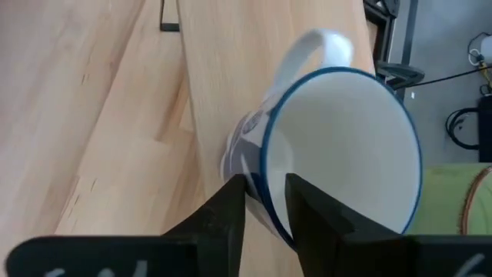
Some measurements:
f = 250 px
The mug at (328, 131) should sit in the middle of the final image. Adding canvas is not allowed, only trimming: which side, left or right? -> Left
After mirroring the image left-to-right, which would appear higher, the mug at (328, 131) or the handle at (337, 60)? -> The handle
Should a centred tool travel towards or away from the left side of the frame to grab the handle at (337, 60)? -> Away from
